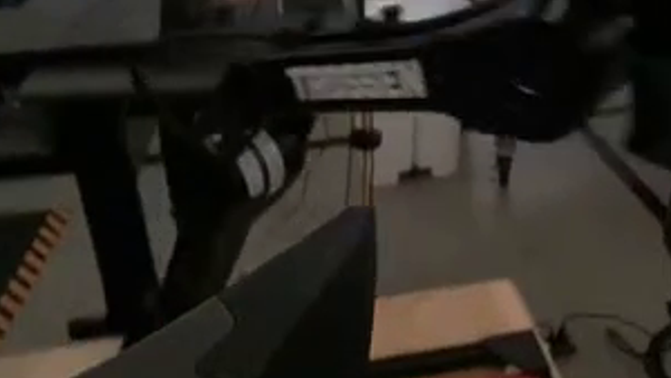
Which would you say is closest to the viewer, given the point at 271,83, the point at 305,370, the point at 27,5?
the point at 305,370

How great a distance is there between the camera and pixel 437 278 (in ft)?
6.998

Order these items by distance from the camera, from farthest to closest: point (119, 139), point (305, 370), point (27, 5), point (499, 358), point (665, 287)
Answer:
point (665, 287) > point (27, 5) > point (119, 139) > point (499, 358) > point (305, 370)

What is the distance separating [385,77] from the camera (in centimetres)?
35.5

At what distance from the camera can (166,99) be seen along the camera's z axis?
0.975 m

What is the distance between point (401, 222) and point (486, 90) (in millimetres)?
2091

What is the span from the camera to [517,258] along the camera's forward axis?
218.0cm

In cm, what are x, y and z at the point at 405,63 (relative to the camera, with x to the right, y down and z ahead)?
(3.4, -6.0, 34.1)

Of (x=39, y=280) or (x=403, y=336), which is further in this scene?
(x=39, y=280)

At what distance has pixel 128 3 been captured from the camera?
114.5 cm

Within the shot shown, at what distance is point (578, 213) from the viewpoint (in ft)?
7.680

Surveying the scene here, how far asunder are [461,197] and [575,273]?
52.0 cm

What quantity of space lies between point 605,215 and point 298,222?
3.296 feet

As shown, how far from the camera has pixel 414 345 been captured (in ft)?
2.728

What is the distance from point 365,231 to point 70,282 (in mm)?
2337

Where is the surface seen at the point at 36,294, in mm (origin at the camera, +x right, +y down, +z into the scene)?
(-832, 289, 2249)

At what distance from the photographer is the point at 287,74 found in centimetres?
40.2

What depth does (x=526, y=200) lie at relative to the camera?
2.429m

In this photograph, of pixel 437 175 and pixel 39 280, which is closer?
pixel 39 280

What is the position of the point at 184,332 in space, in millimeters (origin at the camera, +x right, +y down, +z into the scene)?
(-14, 13, 73)

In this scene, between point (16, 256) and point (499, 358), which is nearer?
point (499, 358)

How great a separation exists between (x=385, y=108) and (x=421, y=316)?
1.794ft

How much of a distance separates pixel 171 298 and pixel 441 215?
1.856 m
